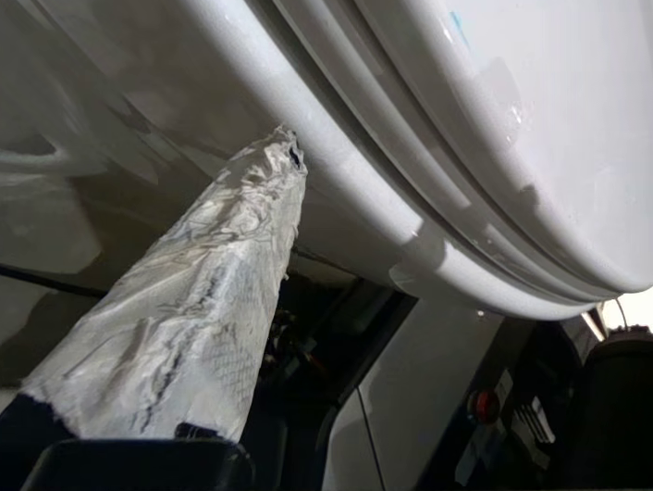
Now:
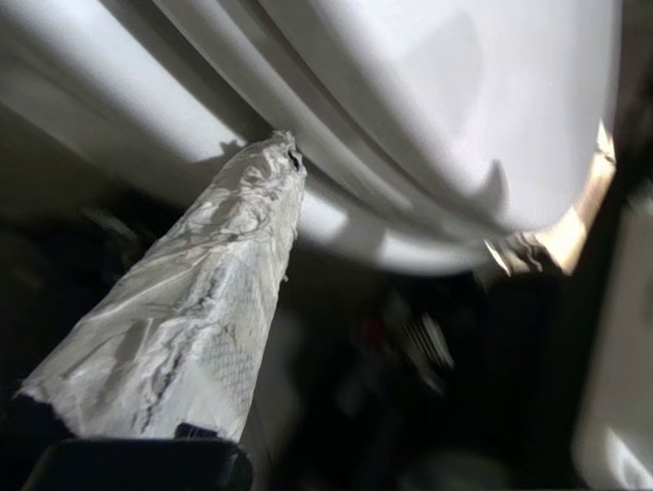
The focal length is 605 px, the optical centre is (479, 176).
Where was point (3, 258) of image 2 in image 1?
hidden
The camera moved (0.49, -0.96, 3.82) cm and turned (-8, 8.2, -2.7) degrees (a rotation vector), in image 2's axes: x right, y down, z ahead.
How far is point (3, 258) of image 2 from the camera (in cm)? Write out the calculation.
Match in image 1: hidden, so can't triangulate
Estimated depth: about 44.5 cm
